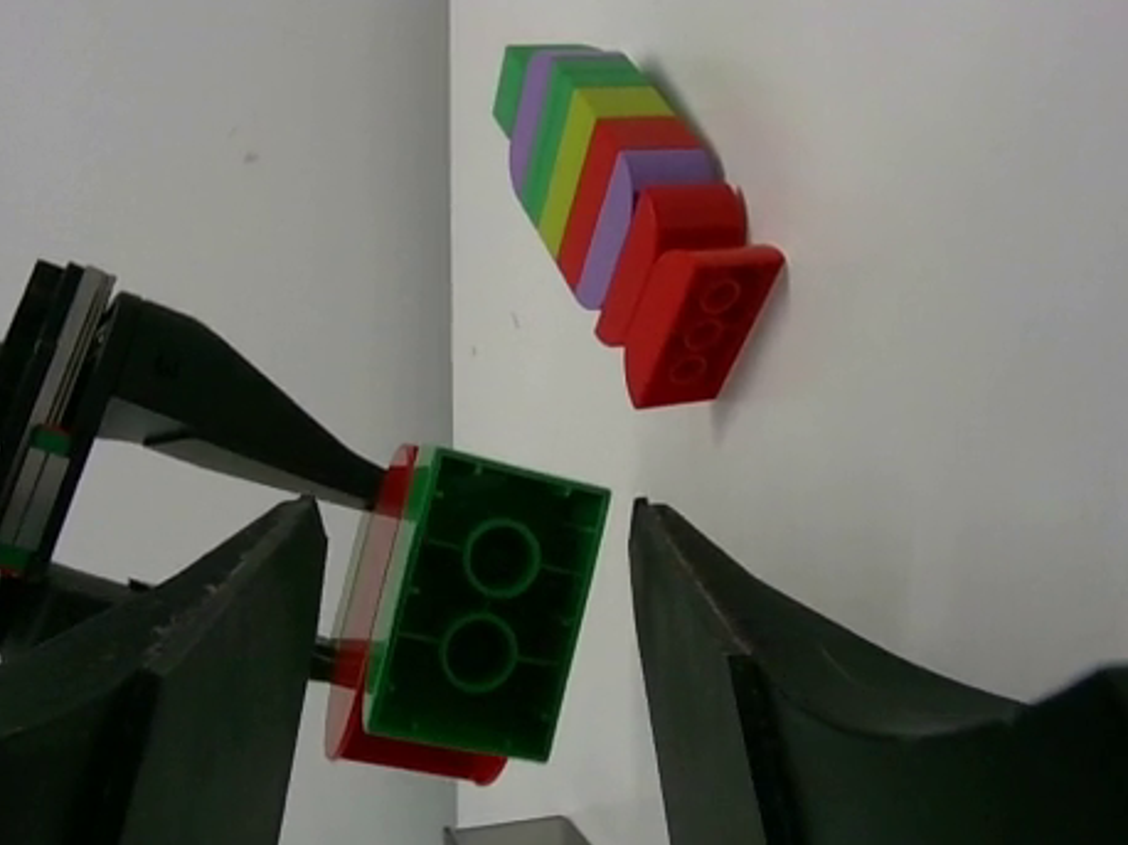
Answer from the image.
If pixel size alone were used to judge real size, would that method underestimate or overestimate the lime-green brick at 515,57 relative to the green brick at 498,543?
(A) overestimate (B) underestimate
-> (B)
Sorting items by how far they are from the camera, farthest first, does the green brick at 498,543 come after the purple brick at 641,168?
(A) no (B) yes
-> (B)
